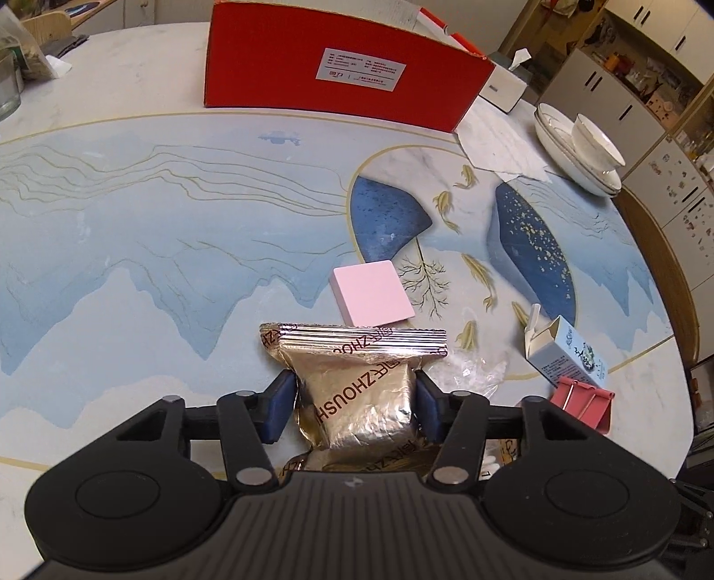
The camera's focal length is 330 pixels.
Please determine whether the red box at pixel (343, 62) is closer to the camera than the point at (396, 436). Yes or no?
No
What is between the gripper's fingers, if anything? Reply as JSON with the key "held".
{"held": "shiny gold foil packet"}
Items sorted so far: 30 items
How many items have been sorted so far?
30 items have been sorted so far.
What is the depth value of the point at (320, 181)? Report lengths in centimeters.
Roughly 25.3 centimeters
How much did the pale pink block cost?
The photo can't show what the pink block cost, so I can't tell.
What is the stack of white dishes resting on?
The table
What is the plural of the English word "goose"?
Geese
